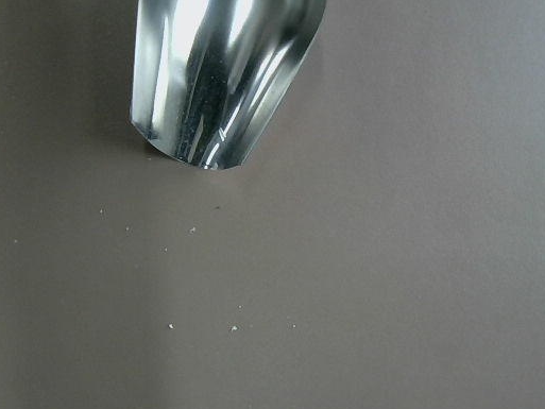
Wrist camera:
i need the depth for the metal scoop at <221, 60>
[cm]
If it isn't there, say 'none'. 27.8 cm.
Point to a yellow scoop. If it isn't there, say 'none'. none
